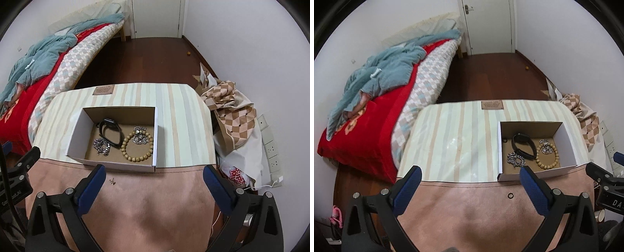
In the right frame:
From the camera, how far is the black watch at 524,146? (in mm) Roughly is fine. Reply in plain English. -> About 291 mm.
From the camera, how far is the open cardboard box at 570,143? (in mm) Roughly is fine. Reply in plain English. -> About 204 mm.
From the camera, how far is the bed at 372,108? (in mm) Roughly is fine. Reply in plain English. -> About 427 mm.
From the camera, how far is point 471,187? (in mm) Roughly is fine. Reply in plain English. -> About 253 mm.
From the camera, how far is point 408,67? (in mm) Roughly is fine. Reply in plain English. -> About 550 mm.
